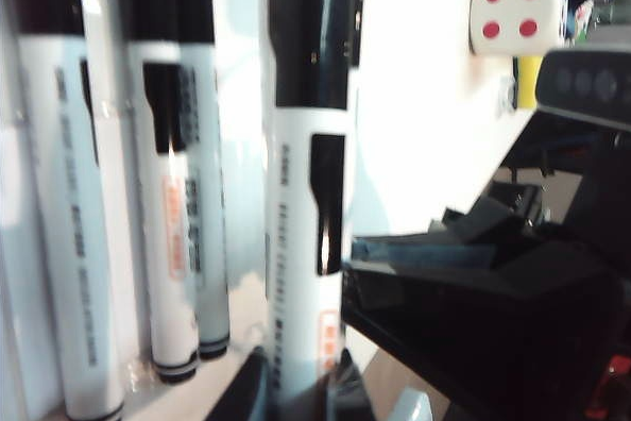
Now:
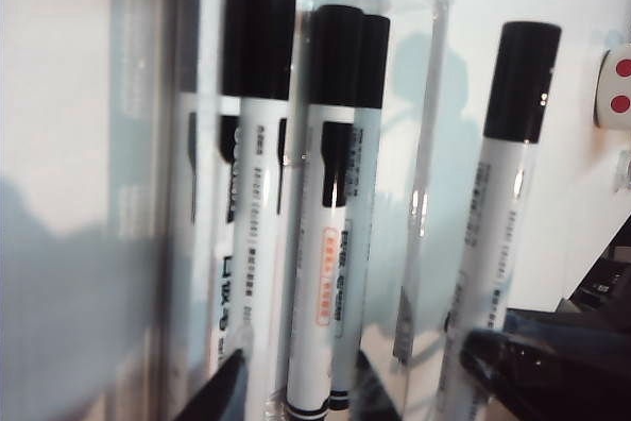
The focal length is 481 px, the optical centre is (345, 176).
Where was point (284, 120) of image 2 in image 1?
[84, 60]
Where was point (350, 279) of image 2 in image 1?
[205, 229]
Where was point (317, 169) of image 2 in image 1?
[144, 115]
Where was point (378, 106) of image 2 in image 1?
[210, 44]
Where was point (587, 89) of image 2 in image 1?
[460, 18]
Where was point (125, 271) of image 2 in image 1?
out of view
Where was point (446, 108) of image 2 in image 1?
hidden
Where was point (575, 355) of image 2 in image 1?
[416, 268]
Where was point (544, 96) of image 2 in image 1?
[360, 18]
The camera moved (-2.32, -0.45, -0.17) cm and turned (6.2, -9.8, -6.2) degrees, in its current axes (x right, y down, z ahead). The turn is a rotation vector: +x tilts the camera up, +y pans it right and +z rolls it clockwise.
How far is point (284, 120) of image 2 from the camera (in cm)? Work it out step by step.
Match in image 1: (84, 60)
Lens distortion: small
With the camera's turn undone = (84, 60) rotated by (-6.2, 9.8, 6.2) degrees = (196, 99)
Shift in x = 196 − 284 = -88 px
Pixels from centre = 196 − 345 = -149 px
Depth = (focal length × move right − pixels from centre × move ahead) ÷ shift = (481 × (-2.32) − (-149) × (-0.17)) ÷ (-88) = (-1115.92 − 25.33) ÷ (-88) = -1141.25 ÷ (-88) = 13.0 cm
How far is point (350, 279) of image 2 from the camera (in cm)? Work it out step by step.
Match in image 1: (205, 229)
Lens distortion: small
With the camera's turn undone = (205, 229) rotated by (-6.2, 9.8, 6.2) degrees = (282, 269)
Shift in x = 282 − 350 = -68 px
Pixels from centre = 282 − 345 = -63 px
Depth = (focal length × move right − pixels from centre × move ahead) ÷ shift = (481 × (-2.32) − (-63) × (-0.17)) ÷ (-68) = (-1115.92 − 10.71) ÷ (-68) = -1126.63 ÷ (-68) = 16.6 cm
